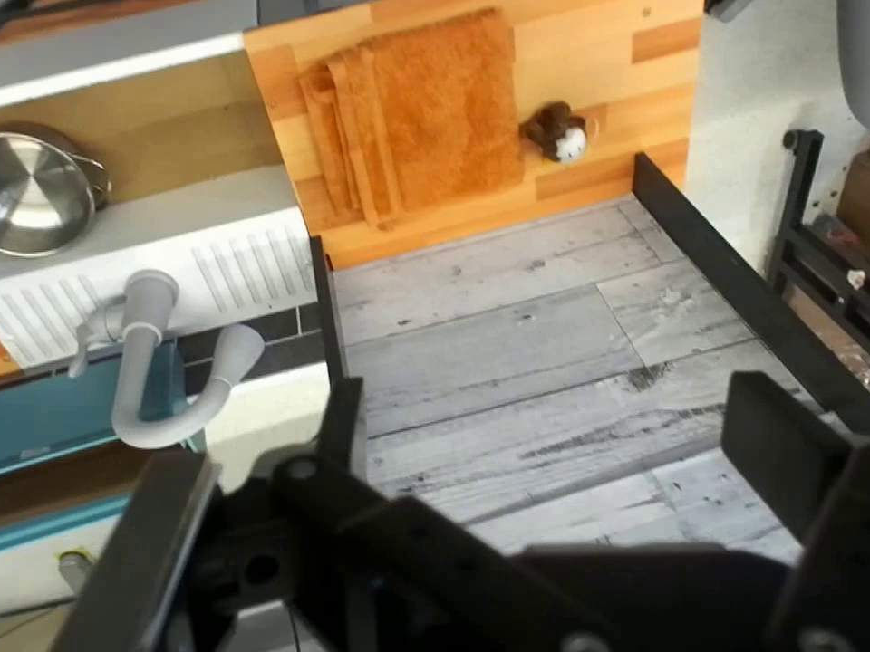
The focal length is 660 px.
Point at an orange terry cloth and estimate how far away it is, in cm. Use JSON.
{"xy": [445, 60], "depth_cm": 56.4}
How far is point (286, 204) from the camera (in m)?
0.639
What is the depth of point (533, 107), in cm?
61.3
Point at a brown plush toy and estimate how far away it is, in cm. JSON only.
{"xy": [554, 128], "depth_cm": 61.2}
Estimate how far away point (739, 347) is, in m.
0.507
